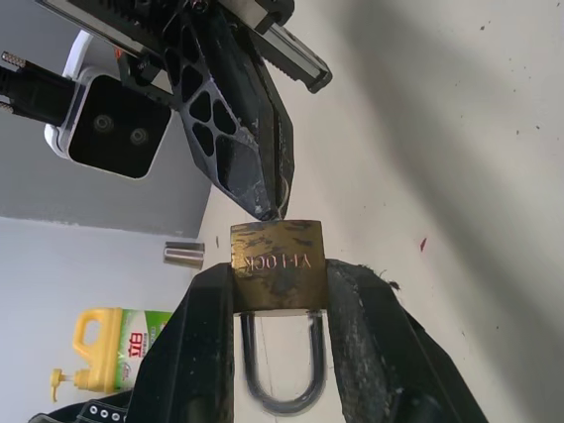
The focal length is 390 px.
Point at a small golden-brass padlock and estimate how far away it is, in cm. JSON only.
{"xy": [279, 262], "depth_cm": 9.5}
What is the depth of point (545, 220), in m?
0.116
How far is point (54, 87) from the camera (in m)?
0.153
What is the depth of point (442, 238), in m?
0.157
